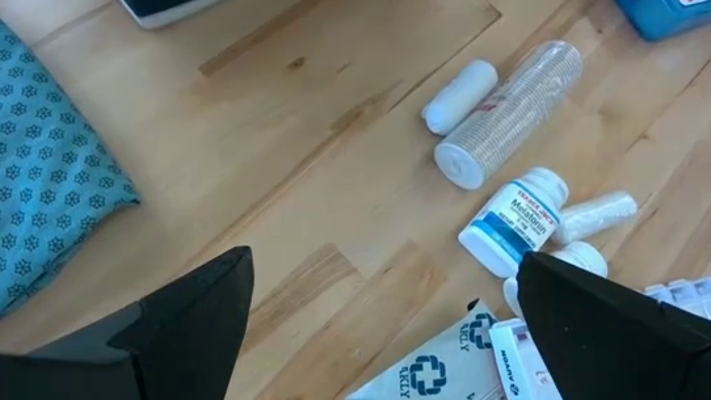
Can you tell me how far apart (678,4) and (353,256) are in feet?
1.339

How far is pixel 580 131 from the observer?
40.7cm

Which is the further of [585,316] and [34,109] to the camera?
[34,109]

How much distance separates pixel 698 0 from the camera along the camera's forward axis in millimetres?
422

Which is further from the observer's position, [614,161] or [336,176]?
[614,161]

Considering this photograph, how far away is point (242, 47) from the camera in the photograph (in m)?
0.360

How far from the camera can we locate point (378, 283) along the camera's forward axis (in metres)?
0.330

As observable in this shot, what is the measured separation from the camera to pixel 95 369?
4.9 centimetres

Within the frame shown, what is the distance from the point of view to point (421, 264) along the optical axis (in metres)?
0.341

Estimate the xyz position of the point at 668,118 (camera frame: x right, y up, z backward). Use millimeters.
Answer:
(320, 83, -434)

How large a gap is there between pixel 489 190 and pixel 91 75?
34.1 centimetres

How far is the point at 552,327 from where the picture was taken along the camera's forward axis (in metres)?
0.091

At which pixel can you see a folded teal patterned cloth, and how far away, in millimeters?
(3, 175), 271 millimeters

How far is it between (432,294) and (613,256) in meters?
0.174

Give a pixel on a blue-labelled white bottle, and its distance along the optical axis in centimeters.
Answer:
[514, 222], 32.1 centimeters

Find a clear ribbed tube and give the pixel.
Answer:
(508, 114)

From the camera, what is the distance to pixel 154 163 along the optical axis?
0.320 meters

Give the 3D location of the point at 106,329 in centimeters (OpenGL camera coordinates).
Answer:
(-3.8, -2.0, -6.3)

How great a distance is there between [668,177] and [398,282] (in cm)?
29.6

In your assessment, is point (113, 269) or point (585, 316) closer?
point (585, 316)

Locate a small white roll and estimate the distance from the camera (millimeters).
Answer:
[461,93], 360 millimeters
